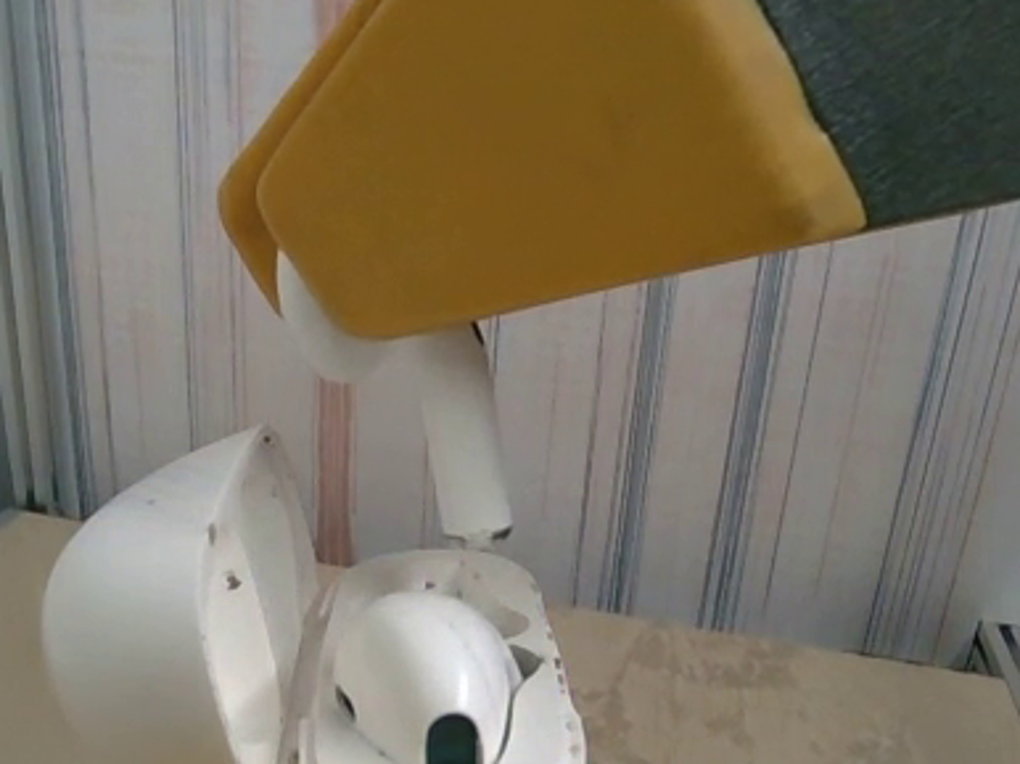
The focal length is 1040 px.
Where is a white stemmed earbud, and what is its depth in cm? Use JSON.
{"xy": [424, 672], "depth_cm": 7.1}
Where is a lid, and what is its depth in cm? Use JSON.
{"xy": [181, 593], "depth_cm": 7.3}
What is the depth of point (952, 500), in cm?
69.7
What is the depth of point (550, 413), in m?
0.747
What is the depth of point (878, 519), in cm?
71.4
